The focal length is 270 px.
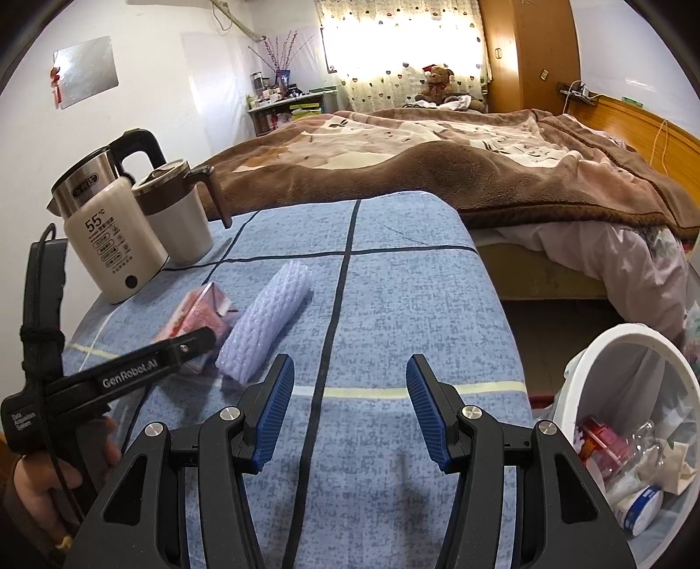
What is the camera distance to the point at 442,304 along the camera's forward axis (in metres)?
0.208

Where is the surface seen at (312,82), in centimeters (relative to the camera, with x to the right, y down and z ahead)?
(-34.4, -202.1, 196.3)

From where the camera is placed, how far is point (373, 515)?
0.109 meters

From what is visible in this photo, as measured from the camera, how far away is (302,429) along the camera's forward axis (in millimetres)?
152

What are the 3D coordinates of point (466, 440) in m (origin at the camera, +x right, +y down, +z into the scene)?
(0.036, 0.044, 0.068)

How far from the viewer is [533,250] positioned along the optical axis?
0.440m

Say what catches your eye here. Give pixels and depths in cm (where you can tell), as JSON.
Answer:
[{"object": "brown blanket", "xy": [438, 145], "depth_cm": 47.1}, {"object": "sleeve", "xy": [267, 320], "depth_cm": 19.3}, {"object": "white bin", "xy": [613, 346]}, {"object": "carton", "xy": [206, 309], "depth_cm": 18.7}]

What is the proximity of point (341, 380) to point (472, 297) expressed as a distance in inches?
4.95

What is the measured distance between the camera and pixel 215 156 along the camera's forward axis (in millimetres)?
767

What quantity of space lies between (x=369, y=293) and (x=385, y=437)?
0.123 meters

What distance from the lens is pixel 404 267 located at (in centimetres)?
25.1

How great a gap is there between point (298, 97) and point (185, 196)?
7.033 ft

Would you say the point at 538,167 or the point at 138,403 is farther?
the point at 538,167

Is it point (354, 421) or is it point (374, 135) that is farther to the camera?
point (374, 135)

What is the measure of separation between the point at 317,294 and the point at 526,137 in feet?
4.431

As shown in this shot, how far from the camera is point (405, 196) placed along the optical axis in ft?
1.206

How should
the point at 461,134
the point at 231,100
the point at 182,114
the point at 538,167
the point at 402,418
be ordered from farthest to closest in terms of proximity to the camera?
the point at 231,100 → the point at 182,114 → the point at 461,134 → the point at 538,167 → the point at 402,418

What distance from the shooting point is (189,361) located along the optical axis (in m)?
0.164
